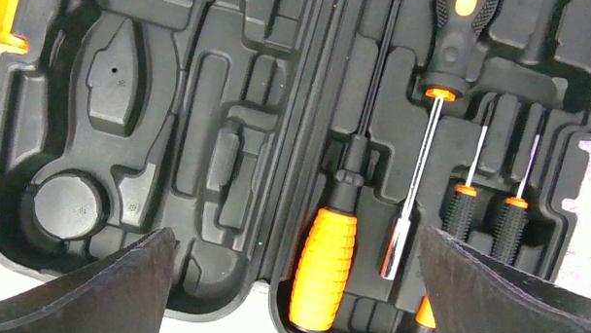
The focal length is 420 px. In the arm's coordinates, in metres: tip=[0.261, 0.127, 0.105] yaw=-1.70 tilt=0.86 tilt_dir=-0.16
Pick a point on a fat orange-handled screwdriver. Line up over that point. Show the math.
Fat orange-handled screwdriver: pixel (324, 269)
Spot straight below the gripper: (292, 219)
Gap right in the picture ≈ 0.015 m
Gap up in the picture ≈ -0.025 m
Picture right, in the arm's axes = (cos(yaw), sin(yaw)) = (cos(-1.70), sin(-1.70)) = (-0.129, -0.992)
Picture up, in the arm's axes = (-sin(yaw), cos(yaw)) = (0.992, -0.129)
Move = gap right × picture right + gap up × picture up = 0.015 × (-0.129, -0.992) + (-0.025) × (0.992, -0.129) = (-0.027, -0.012) m
New position = tip + move = (0.261, 0.127) + (-0.027, -0.012) = (0.234, 0.115) m
Distance to move = √((-0.027)² + (-0.012)²) = 0.030 m
Lined up already (within 0.02 m)? 0.030 ≥ 0.02, so no
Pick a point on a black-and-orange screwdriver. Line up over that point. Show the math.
Black-and-orange screwdriver: pixel (458, 218)
Spot straight below the gripper: (292, 219)
Gap right in the picture ≈ 0.088 m
Gap up in the picture ≈ 0.000 m
Picture right, in the arm's axes = (cos(yaw), sin(yaw)) = (cos(-1.70), sin(-1.70)) = (-0.129, -0.992)
Picture up, in the arm's axes = (-sin(yaw), cos(yaw)) = (0.992, -0.129)
Move = gap right × picture right + gap up × picture up = 0.088 × (-0.129, -0.992) + 0.000 × (0.992, -0.129) = (-0.011, -0.087) m
New position = tip + move = (0.261, 0.127) + (-0.011, -0.087) = (0.250, 0.040) m
Distance to move = √((-0.011)² + (-0.087)²) = 0.088 m
Lined up already (within 0.02 m)? 0.088 ≥ 0.02, so no
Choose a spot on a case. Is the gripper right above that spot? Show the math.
Case: pixel (186, 64)
Spot straight below the gripper: (292, 219)
Gap right in the picture ≈ -0.058 m
Gap up in the picture ≈ 0.083 m
Picture right, in the arm's axes = (cos(yaw), sin(yaw)) = (cos(-1.70), sin(-1.70)) = (-0.129, -0.992)
Picture up, in the arm's axes = (-sin(yaw), cos(yaw)) = (0.992, -0.129)
Move = gap right × picture right + gap up × picture up = -0.058 × (-0.129, -0.992) + 0.083 × (0.992, -0.129) = (0.090, 0.047) m
New position = tip + move = (0.261, 0.127) + (0.090, 0.047) = (0.351, 0.174) m
Distance to move = √(0.090² + 0.047²) = 0.102 m
Lined up (within 0.02 m)? 0.102 ≥ 0.02, so no
